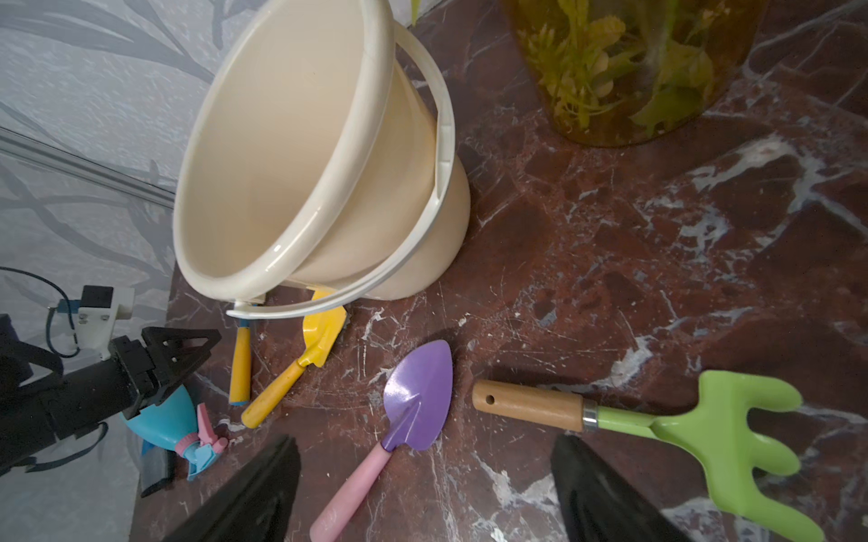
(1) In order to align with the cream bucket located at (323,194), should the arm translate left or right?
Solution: left
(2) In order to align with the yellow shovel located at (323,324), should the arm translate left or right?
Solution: left
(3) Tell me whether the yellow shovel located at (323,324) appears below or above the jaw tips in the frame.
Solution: above
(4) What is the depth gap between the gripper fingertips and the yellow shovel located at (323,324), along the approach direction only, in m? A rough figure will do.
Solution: 0.25 m
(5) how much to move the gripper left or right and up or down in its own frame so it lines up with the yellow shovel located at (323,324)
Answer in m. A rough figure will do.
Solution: 0.13 m to the left / 0.14 m down
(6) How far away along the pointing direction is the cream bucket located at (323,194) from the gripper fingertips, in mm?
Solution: 81 mm
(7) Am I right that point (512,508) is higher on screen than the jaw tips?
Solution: no
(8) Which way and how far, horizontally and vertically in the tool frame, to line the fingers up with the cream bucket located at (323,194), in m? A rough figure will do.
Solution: 0.05 m to the left / 0.05 m up
